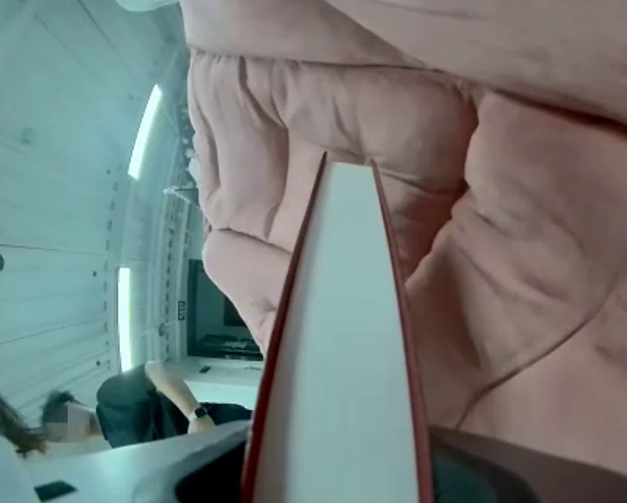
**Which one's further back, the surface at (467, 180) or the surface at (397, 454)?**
The surface at (467, 180)

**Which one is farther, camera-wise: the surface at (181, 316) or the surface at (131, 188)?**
The surface at (181, 316)

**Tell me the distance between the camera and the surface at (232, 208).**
48.1 centimetres

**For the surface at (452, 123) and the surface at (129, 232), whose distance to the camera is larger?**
The surface at (129, 232)

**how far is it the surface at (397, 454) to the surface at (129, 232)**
343.7 centimetres

